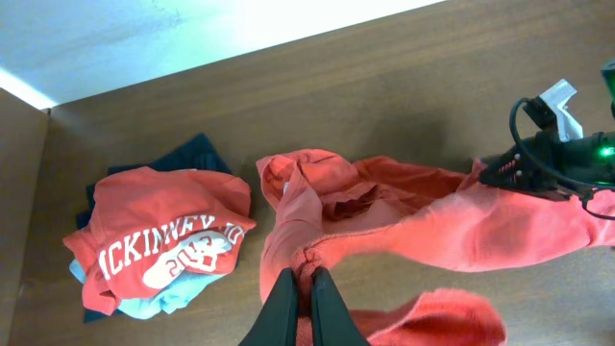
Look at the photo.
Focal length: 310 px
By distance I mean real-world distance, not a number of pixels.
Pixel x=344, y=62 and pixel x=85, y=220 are 0.594 m apart.
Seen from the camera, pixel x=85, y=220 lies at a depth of 0.584 m.
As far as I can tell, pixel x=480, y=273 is 0.467 m from the camera.
